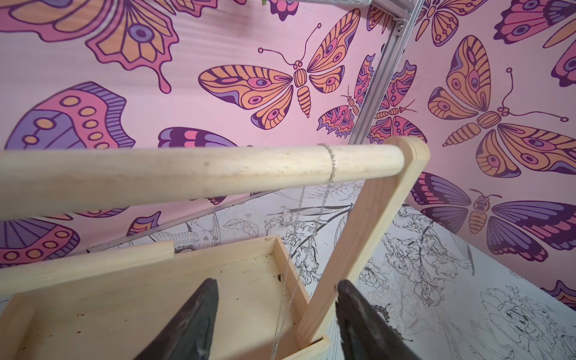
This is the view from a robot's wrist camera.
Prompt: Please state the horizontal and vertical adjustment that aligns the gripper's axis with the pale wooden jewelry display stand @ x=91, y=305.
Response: Left: 8.5 inches, then down: 5.6 inches.

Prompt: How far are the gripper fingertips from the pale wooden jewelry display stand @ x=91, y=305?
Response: 10.7 inches.

